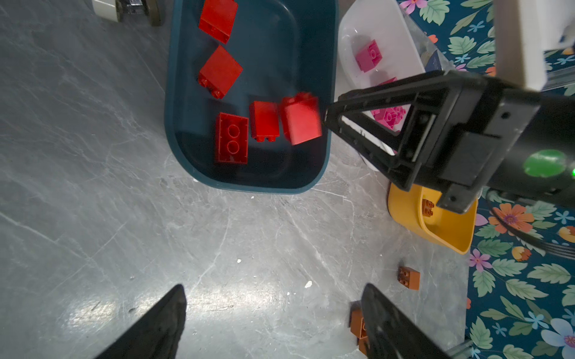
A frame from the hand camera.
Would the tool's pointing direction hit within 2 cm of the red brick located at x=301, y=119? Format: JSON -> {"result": false}
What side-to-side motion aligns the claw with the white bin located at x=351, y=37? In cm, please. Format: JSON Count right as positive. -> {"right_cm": 11.9}
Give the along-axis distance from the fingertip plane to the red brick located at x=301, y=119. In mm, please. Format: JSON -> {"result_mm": 145}
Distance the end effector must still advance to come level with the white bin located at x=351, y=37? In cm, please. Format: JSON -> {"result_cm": 33.2}
